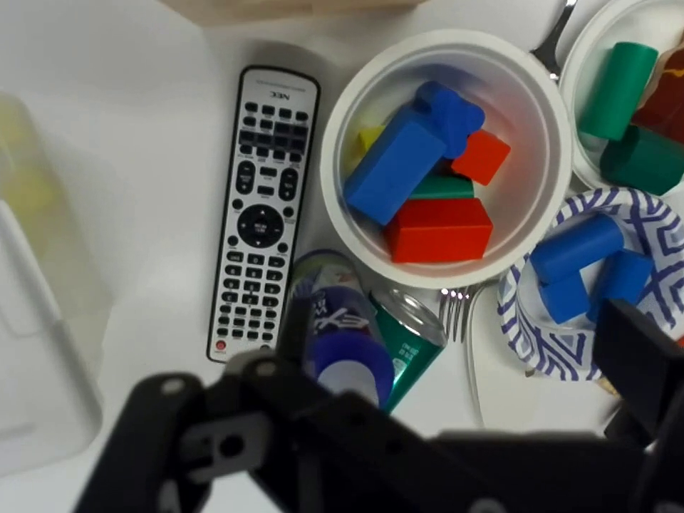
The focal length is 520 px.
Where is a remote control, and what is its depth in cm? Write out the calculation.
Position in the image: (280, 93)
Edges: (224, 211), (297, 222)
Size in pixels = sqrt((297 - 224)^2 + (222 - 211)^2) = 74 px
Actual size ≈ 4.8 cm
Depth = focal length * actual size / size in pixels = 520 * 4.8 / 74 = 33.7 cm
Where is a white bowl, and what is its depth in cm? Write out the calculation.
Position in the image: (460, 58)
Edges: (380, 274), (509, 44)
Size in pixels = sqrt((509 - 380)^2 + (274 - 44)^2) = 264 px
Actual size ≈ 15.4 cm
Depth = focal length * actual size / size in pixels = 520 * 15.4 / 264 = 30.3 cm
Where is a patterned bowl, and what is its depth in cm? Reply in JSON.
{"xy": [552, 346], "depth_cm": 42.1}
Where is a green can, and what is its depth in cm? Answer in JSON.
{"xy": [412, 332], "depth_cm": 35.5}
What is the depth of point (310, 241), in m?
0.374
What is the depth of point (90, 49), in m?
0.317
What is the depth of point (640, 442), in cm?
45.4
